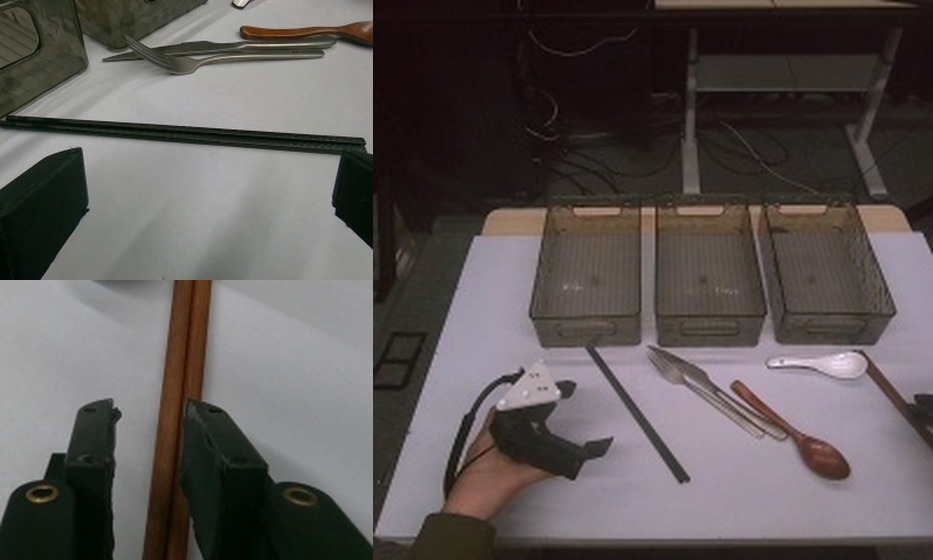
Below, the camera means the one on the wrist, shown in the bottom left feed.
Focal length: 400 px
So how far away from us is the brown chopsticks at [184, 355] in this picture? In cm, please. Answer: 15.4 cm
From this vantage point, how far off is point [41, 442]? In cm, please. Answer: 13.4 cm
Point [60, 444] vs point [319, 307], which is nearer the lens? Answer: Point [60, 444]
how far away is the brown chopsticks at [184, 355] from point [372, 289]
In cm, please. Answer: 8.4 cm
Could you estimate how far point [372, 289] is from the camera? In cm, please. Answer: 17.7 cm
